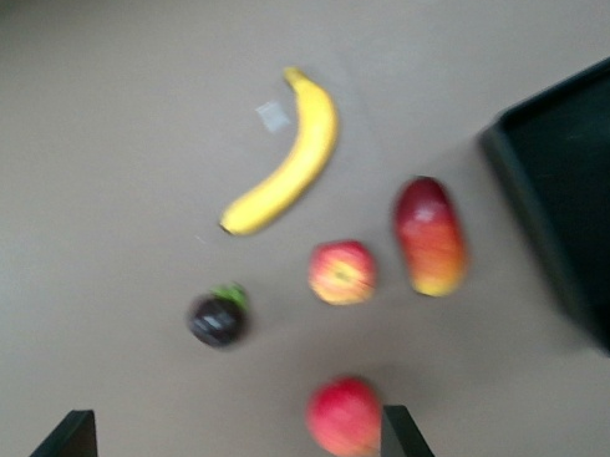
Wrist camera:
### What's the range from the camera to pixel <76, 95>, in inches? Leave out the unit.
21.4

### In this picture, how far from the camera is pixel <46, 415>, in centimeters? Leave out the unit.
58.5

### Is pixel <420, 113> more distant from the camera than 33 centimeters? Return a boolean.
True

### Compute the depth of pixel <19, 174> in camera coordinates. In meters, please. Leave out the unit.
0.558

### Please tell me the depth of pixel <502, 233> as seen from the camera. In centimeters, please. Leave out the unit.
52.7

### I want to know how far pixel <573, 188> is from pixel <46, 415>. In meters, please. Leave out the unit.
0.670

